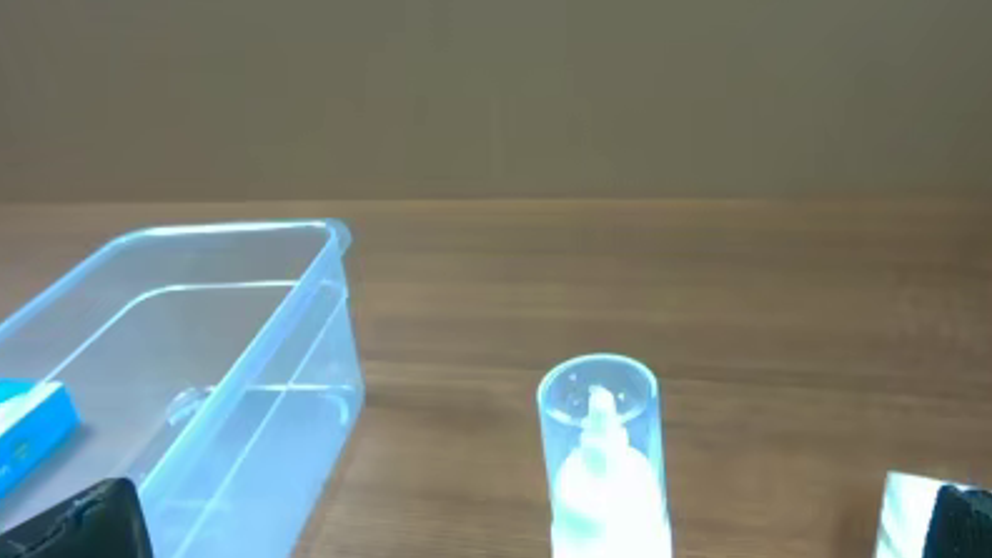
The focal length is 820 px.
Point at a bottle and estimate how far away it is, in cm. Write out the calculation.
Position in the image: (597, 389)
Edges: (551, 522), (666, 512)
Apparent span = √((666 − 551)² + (522 − 512)²) = 115 px
Actual span ≈ 2.8 cm
Depth = focal length × actual span ÷ apparent span = 820 × 2.8 ÷ 115 = 20.0 cm
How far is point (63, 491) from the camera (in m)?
0.384
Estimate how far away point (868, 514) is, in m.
0.322
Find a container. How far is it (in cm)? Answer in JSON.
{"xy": [191, 331], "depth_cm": 43.0}
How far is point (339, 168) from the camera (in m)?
0.677
